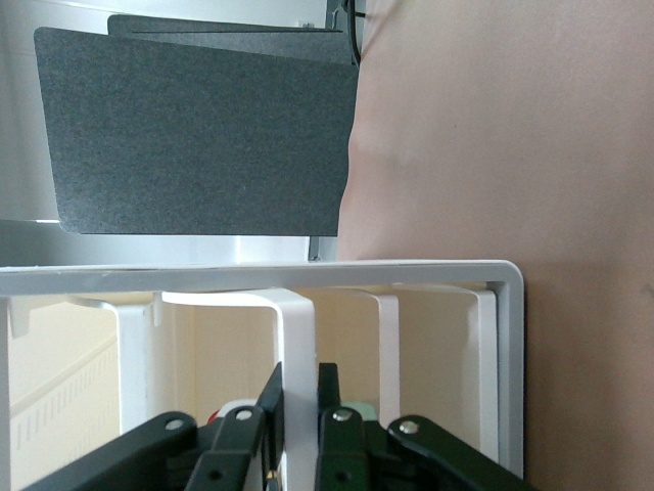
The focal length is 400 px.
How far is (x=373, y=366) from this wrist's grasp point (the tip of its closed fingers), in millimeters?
98

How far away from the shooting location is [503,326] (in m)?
0.242

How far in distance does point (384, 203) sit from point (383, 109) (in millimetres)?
115

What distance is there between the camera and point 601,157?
196 millimetres

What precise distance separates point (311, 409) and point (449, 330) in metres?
0.152

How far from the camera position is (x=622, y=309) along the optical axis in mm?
185

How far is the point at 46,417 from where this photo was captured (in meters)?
0.227

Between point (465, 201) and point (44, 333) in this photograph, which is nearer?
point (44, 333)

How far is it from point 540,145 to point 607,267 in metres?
0.084

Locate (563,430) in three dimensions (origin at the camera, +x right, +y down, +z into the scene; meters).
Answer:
(0.129, 0.099, 0.216)

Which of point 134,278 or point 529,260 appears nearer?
point 134,278

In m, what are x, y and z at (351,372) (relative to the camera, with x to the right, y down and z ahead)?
(0.014, 0.085, 0.273)

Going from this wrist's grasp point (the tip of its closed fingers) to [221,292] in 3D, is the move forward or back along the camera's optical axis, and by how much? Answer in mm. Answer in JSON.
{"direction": "forward", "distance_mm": 35}

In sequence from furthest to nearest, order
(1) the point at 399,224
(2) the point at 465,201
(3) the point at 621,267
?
(1) the point at 399,224
(2) the point at 465,201
(3) the point at 621,267

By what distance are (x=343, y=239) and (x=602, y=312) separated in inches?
18.33

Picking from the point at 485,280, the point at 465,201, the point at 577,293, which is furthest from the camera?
the point at 465,201

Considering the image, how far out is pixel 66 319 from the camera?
0.847ft

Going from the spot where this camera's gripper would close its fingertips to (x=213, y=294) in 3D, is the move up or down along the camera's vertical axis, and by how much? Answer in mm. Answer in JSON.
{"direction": "up", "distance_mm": 41}

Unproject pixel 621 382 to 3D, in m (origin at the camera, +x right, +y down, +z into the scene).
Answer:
(0.137, 0.062, 0.185)

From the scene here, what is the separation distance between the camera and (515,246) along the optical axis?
0.841 ft

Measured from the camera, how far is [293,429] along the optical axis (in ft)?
0.448

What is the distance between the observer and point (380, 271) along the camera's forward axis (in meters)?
0.218

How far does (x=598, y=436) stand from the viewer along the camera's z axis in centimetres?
19.6

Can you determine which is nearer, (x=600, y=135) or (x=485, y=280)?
(x=600, y=135)

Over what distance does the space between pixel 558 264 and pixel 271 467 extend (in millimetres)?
187

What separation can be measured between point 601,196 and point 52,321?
313 millimetres

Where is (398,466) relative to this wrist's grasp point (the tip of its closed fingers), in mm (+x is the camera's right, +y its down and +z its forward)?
(29, -4, -58)
